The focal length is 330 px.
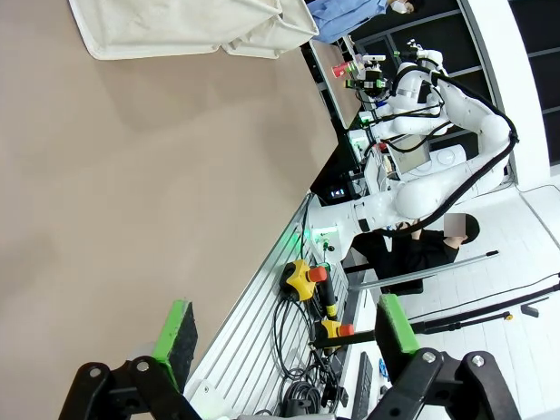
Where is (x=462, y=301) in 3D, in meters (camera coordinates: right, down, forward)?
(1.586, 0.792, 2.481)

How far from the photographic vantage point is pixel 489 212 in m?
3.398

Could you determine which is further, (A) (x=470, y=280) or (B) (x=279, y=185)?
(A) (x=470, y=280)

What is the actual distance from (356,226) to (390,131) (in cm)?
119.0

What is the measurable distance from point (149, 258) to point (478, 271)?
3.173 m

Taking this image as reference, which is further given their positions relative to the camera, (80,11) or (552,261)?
(552,261)

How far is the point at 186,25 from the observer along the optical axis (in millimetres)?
320

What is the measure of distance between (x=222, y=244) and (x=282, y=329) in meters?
0.427

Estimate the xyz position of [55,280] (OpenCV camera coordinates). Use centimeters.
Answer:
(-16.7, 5.2, 20.2)

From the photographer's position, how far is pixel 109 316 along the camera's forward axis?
236mm

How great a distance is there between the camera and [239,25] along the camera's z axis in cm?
41.1

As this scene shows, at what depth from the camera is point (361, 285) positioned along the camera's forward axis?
49.80 inches

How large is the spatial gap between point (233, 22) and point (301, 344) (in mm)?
739

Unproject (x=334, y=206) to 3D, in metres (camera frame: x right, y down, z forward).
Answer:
(0.176, -0.012, 1.057)

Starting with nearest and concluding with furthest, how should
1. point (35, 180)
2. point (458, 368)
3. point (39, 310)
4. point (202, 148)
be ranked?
point (458, 368)
point (39, 310)
point (35, 180)
point (202, 148)

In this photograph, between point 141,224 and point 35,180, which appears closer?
point 35,180

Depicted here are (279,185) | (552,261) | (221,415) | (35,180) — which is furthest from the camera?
(552,261)

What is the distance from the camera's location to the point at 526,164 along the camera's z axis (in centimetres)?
343.2

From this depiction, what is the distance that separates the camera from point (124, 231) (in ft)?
0.904

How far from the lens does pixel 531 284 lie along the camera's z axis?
2.212m

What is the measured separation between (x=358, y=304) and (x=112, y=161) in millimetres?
1104

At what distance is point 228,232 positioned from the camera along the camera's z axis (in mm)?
417

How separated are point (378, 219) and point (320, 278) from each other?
295 millimetres
